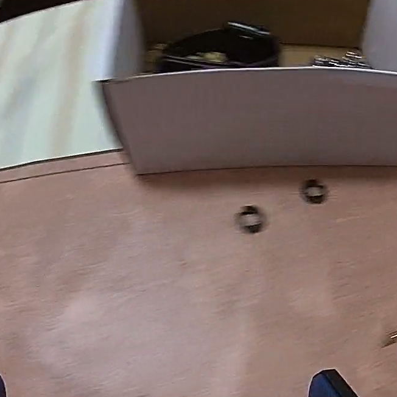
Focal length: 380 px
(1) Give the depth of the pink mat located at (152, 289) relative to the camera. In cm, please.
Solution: Approx. 17.3 cm.
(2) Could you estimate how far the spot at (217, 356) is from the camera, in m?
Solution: Approx. 0.155 m.
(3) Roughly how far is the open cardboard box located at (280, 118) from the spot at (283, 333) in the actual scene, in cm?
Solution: Approx. 9.9 cm.
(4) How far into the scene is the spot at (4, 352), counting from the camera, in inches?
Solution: Approx. 6.2 in.
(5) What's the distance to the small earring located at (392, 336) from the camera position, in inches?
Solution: Approx. 6.1 in.
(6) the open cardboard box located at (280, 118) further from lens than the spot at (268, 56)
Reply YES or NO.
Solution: NO.
